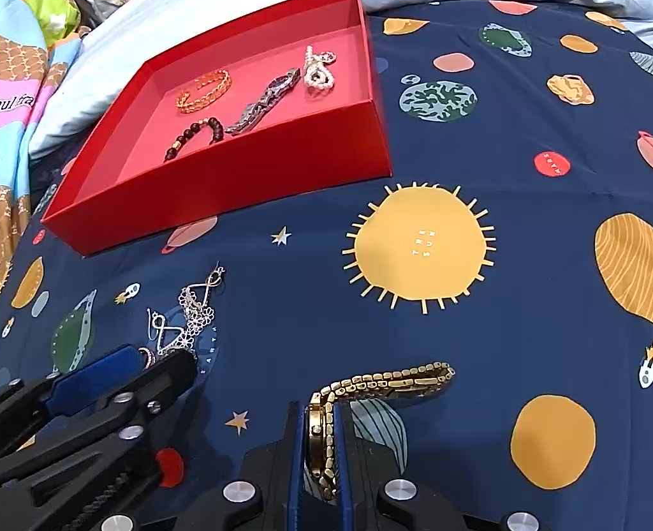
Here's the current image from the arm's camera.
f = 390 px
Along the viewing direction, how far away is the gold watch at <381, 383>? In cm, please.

12.9

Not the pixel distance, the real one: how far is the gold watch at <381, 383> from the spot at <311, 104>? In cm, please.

21.7

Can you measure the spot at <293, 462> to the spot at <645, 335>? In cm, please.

14.8

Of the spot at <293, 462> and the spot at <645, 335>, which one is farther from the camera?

spot at <645, 335>

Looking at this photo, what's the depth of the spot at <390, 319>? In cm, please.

16.5

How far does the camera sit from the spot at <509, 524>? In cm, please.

5.7

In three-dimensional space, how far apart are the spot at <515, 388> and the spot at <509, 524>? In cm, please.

8.4

